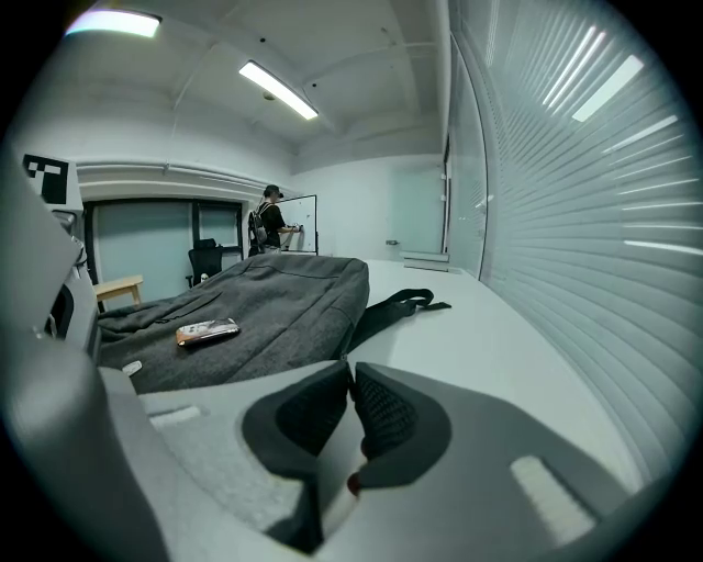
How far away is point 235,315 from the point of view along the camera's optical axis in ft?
0.64

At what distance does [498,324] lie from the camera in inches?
9.80

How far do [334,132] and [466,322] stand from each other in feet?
13.07

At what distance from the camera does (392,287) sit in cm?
48.3

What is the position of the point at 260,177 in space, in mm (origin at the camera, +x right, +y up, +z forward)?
(-1850, 2075, 2803)

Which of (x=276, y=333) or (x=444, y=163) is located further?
(x=444, y=163)

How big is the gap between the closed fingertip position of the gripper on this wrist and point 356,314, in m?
0.08

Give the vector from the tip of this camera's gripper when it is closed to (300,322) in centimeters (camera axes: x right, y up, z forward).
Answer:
(-4.5, 1.1, 5.2)

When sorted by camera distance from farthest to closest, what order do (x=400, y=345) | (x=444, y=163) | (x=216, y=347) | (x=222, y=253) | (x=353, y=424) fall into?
(x=222, y=253) → (x=444, y=163) → (x=400, y=345) → (x=216, y=347) → (x=353, y=424)

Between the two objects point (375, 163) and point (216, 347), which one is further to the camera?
point (375, 163)

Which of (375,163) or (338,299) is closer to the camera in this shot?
(338,299)

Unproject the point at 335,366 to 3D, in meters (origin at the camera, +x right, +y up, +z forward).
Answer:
(-0.011, -0.055, 0.099)

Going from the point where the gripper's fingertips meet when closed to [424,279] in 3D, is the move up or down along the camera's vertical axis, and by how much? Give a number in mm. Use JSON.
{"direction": "up", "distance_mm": 54}

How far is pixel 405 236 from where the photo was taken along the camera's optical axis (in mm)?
2754

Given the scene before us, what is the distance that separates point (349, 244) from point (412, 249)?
3.893 feet

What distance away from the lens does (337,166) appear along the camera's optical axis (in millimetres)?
2998

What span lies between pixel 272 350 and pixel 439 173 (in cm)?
322.8

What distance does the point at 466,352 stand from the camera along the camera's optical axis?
7.31 inches

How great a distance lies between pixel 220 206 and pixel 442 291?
3787 mm

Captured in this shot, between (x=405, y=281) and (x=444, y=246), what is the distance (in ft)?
8.06

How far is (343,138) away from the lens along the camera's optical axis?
2.83m

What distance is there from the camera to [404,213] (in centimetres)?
268.1

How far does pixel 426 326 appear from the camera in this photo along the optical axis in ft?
0.84

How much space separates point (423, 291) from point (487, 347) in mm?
164

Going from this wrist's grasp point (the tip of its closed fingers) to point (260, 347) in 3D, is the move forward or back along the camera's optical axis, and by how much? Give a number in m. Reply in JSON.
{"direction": "forward", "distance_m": 0.022}

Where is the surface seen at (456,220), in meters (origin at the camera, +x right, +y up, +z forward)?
(0.894, 0.513, 1.250)

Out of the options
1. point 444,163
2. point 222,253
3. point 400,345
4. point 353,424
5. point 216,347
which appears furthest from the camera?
point 222,253
